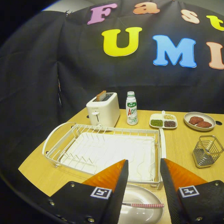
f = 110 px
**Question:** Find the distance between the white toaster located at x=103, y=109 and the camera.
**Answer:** 522 mm.

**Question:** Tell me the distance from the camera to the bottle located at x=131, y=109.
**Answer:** 557 mm.

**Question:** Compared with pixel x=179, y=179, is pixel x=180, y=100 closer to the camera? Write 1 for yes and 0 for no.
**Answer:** 0

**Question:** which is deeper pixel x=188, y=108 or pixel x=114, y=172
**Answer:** Pixel x=188, y=108.

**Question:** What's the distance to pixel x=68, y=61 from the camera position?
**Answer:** 862 mm.

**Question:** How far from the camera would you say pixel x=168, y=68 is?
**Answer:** 697 mm.

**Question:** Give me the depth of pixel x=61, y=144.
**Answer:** 506 mm.

